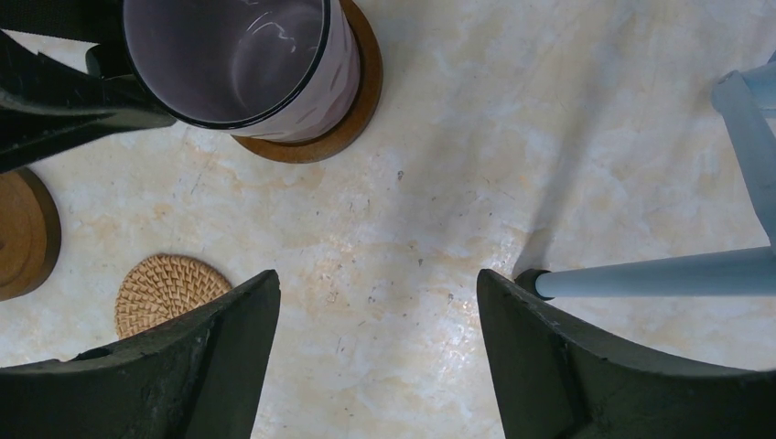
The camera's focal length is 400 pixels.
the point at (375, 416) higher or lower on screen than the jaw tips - Lower.
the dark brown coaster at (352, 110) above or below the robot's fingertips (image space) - Above.
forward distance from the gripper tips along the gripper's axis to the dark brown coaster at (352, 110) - 123 millimetres.
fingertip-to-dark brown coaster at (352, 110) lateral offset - Left: 17 millimetres.
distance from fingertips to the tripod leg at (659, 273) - 98 millimetres.
